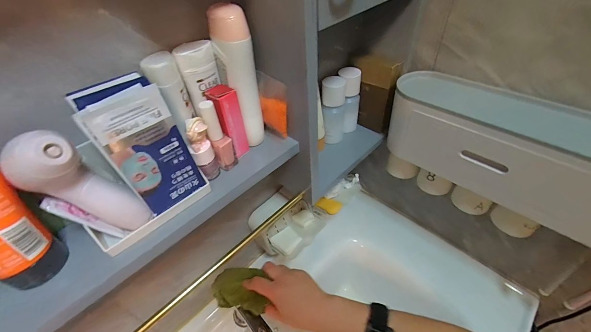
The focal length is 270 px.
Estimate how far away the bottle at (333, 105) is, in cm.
50.2
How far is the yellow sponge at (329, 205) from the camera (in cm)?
60.4
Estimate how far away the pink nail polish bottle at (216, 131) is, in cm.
32.0
